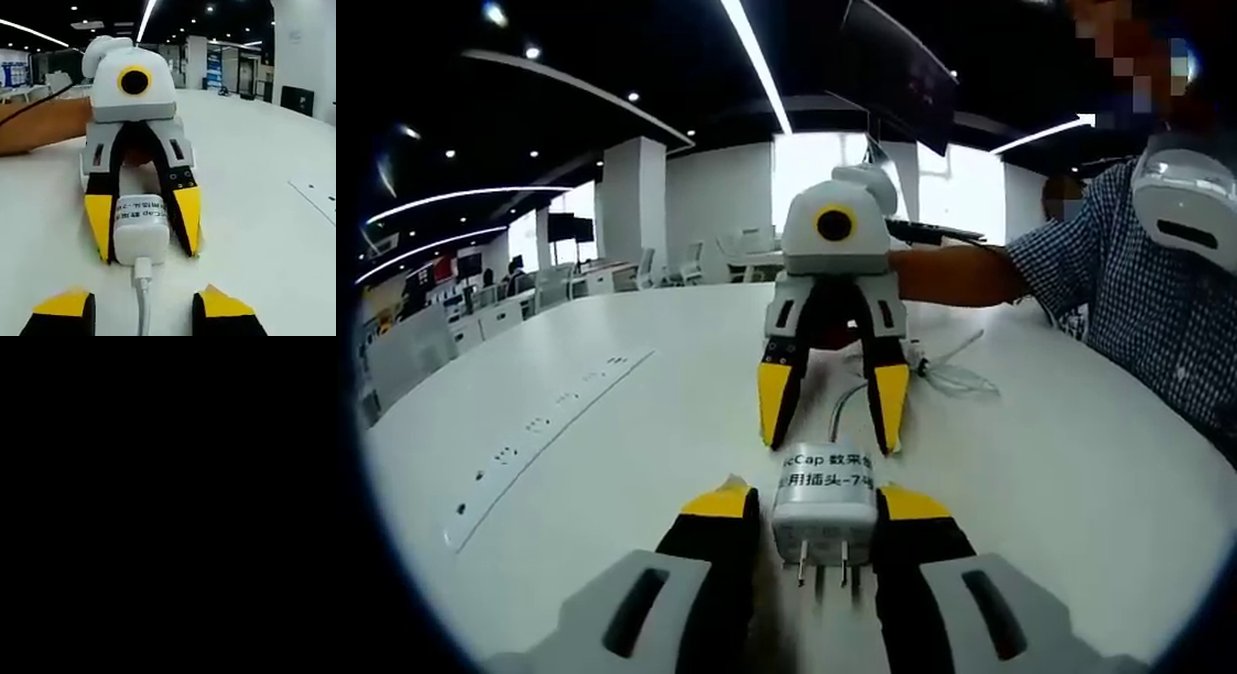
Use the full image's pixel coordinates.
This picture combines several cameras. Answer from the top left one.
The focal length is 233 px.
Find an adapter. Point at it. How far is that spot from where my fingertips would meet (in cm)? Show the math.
Where the fingertips would meet: at (162, 273), depth: about 12.8 cm
Adapter: at (141, 229), depth: about 14.1 cm
Forward = object depth - fingertip depth = 14.1 - 12.8 = 1.3 cm
Right of the fingertips: about -1.2 cm
Down from the fingertips: about -2.4 cm
Total distance = sqrt(forward^2 + right^2 + down^2) = sqrt(1.3^2 + (-1.2)^2 + (-2.4)^2) = 3.0 cm
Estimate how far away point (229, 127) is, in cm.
53.2
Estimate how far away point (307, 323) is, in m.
0.10
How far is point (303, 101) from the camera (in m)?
2.09
